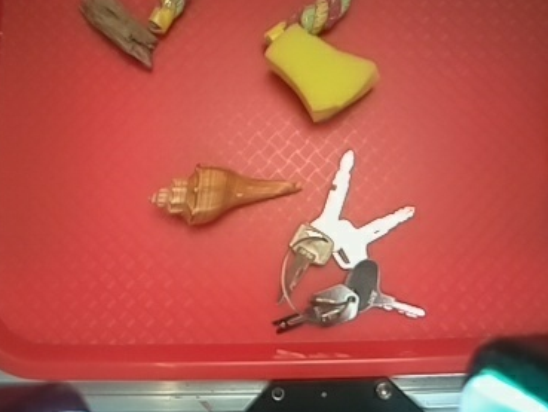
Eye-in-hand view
Input: So how far away from us is pixel (112, 214) in this picture? Use a full sentence.
Output: The estimated depth of pixel (112, 214) from the camera is 29.5 centimeters.
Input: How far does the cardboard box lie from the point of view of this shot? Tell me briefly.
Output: No cardboard box in view, so I can't say.
Input: Distance of the keys from the lens? Use a full sentence.
Output: Judging by eye, the keys are 28.7 centimeters from the camera.
Input: How far from the camera would you say pixel (449, 403) is? Tell me briefly.
Output: Pixel (449, 403) has a depth from the camera of 27.2 centimeters.
Input: Is a red tray visible?
Output: yep
